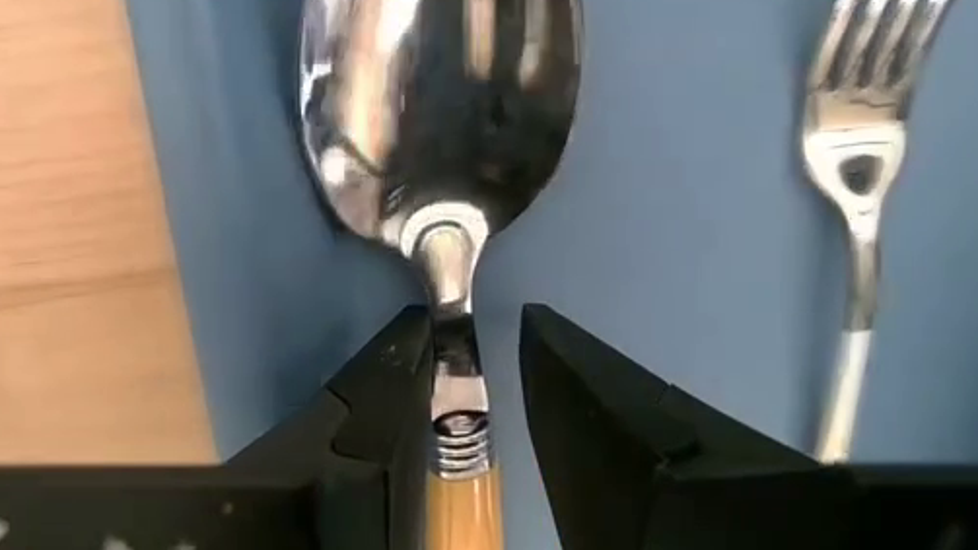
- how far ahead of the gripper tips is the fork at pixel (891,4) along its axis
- 1.7 cm
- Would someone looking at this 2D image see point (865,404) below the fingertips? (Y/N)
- Y
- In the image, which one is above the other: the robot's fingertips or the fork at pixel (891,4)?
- the fork at pixel (891,4)
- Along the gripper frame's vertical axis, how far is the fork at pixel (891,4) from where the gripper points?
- 5.6 cm up
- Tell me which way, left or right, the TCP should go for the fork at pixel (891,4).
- right
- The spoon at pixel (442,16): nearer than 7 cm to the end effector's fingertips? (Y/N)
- Y
